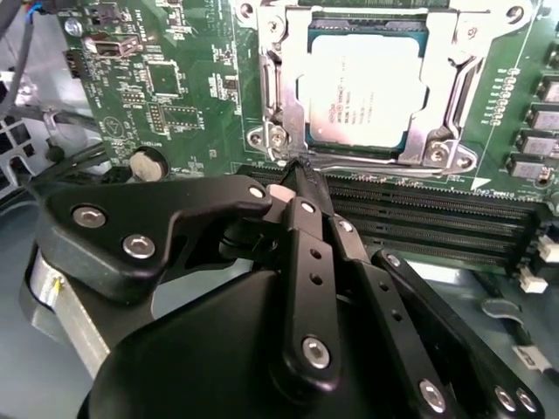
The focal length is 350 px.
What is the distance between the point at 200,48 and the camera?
0.152 m

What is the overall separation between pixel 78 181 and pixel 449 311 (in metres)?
0.253

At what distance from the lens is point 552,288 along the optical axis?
0.174 m

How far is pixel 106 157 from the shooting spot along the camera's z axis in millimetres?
225

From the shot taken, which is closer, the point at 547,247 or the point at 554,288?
the point at 547,247

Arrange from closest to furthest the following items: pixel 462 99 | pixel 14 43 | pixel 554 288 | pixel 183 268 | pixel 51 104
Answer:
pixel 183 268 < pixel 462 99 < pixel 554 288 < pixel 14 43 < pixel 51 104

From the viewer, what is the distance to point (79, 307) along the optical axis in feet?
0.223

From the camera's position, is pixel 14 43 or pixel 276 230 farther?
pixel 14 43

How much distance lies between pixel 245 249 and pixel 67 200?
0.181ft

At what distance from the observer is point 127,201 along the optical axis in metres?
0.084

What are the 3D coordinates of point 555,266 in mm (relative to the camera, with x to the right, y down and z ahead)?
(120, 26, 147)

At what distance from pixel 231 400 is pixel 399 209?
0.446 feet

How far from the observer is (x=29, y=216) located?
23.5 cm

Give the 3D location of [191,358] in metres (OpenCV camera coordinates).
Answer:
(-0.015, 0.027, 0.061)

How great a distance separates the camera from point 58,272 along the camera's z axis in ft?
0.233

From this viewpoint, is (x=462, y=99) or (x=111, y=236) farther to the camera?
(x=462, y=99)

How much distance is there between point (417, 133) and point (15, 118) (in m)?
0.235

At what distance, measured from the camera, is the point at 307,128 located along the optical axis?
0.153 meters

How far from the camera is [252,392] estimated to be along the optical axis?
0.061m

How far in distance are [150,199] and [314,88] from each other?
0.278 ft

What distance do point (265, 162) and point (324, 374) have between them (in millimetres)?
129

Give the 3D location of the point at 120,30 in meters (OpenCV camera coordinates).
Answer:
(-0.072, -0.081, 0.158)

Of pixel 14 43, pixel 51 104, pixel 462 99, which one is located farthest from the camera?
pixel 51 104
